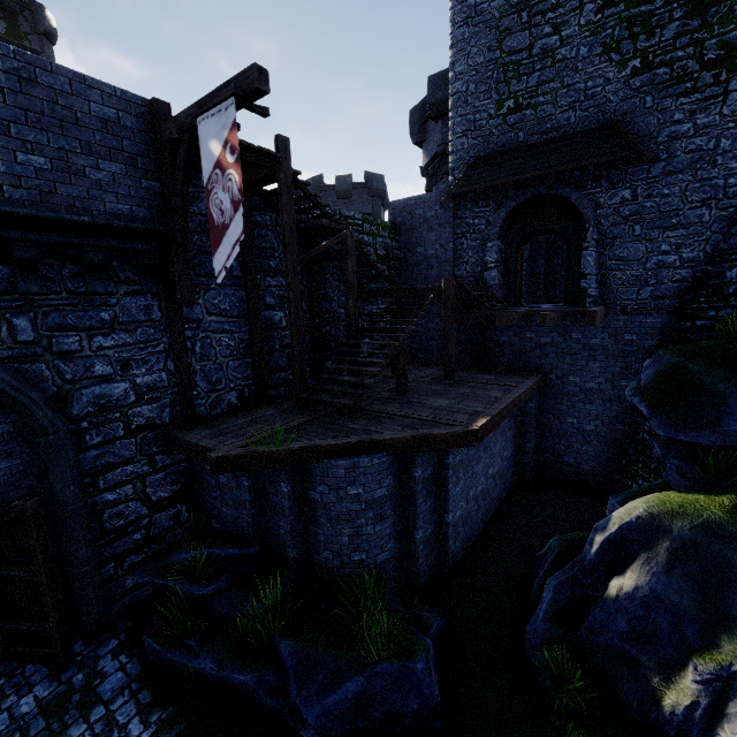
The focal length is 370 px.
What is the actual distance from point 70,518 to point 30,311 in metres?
3.99

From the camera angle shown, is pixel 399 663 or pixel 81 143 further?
pixel 81 143

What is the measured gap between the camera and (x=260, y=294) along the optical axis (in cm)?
1051

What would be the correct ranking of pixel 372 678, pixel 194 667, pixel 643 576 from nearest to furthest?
pixel 372 678 < pixel 643 576 < pixel 194 667

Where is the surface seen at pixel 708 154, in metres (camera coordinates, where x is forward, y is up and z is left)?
(10.09, 5.85, -9.31)

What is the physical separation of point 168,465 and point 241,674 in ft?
15.5

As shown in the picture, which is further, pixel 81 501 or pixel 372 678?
pixel 81 501

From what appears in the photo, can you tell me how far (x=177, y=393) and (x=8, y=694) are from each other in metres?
6.09

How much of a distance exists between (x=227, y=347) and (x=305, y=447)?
162 inches

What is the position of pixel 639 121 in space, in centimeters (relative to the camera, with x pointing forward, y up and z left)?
(1081, 725, -796)

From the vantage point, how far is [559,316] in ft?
38.4

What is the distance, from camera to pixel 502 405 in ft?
30.7

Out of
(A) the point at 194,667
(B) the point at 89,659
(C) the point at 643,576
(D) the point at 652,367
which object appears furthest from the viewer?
(D) the point at 652,367

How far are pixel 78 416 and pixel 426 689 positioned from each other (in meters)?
7.92

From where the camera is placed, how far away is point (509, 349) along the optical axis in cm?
1401

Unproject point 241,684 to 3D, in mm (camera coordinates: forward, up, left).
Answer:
(6020, -5164, 2079)

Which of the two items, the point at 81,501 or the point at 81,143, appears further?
the point at 81,501

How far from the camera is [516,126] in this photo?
41.7ft

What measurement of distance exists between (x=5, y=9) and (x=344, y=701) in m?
42.2

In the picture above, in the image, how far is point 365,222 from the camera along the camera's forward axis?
1409 cm

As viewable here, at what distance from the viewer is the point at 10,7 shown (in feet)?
81.3

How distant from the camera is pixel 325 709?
5484 mm

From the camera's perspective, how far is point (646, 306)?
37.5ft
